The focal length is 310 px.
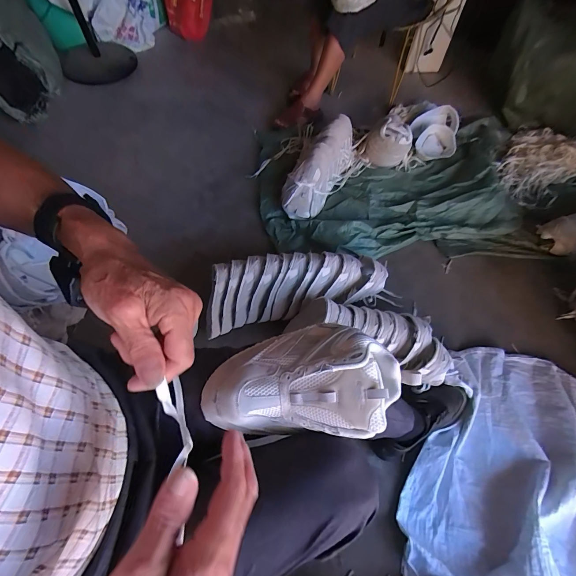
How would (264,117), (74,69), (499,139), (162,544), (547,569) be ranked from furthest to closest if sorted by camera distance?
1. (74,69)
2. (264,117)
3. (499,139)
4. (547,569)
5. (162,544)

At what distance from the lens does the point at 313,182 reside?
101.8 centimetres

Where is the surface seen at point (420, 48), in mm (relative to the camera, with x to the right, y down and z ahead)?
(611, -1100, 1429)

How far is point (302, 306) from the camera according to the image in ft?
2.82

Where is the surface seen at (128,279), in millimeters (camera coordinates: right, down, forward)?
(-121, -6, 235)

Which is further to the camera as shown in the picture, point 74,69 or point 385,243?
point 74,69

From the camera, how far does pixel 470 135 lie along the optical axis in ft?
4.31

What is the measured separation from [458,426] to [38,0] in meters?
2.45

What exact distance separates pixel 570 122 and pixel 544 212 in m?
0.39

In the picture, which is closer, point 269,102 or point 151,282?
point 151,282

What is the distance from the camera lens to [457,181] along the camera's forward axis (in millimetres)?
1152

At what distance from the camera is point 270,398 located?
1.194ft

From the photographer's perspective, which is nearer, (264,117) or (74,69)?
(264,117)

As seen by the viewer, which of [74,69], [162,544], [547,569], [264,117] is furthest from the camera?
[74,69]

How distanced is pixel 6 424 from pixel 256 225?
3.254ft

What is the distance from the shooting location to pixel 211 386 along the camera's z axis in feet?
1.27

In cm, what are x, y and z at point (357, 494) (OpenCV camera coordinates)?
(7.3, 21.8, 32.9)

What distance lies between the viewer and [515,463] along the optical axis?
0.73 m

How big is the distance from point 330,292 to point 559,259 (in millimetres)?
802

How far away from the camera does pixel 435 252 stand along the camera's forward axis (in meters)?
1.05

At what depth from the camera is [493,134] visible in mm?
1276

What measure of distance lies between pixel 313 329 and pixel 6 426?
1.004ft

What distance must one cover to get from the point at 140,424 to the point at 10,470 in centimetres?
18.6
